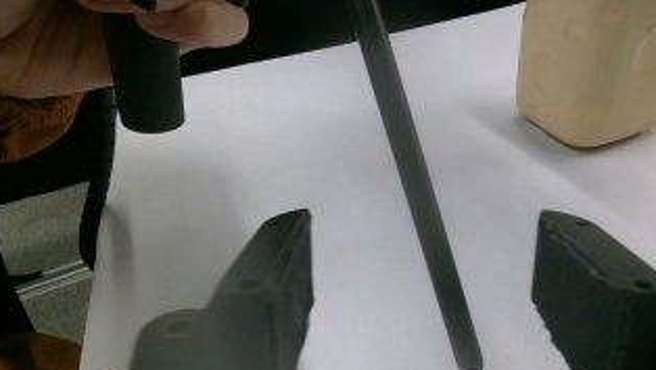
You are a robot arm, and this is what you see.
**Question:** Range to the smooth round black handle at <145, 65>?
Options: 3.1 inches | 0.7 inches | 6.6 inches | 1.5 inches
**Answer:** 6.6 inches

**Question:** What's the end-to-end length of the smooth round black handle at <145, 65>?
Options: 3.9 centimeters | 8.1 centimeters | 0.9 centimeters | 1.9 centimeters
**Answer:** 3.9 centimeters

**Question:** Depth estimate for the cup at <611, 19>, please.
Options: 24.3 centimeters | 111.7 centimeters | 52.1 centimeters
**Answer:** 24.3 centimeters

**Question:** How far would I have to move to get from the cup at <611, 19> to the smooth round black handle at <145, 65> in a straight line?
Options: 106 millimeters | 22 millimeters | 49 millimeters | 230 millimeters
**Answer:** 230 millimeters

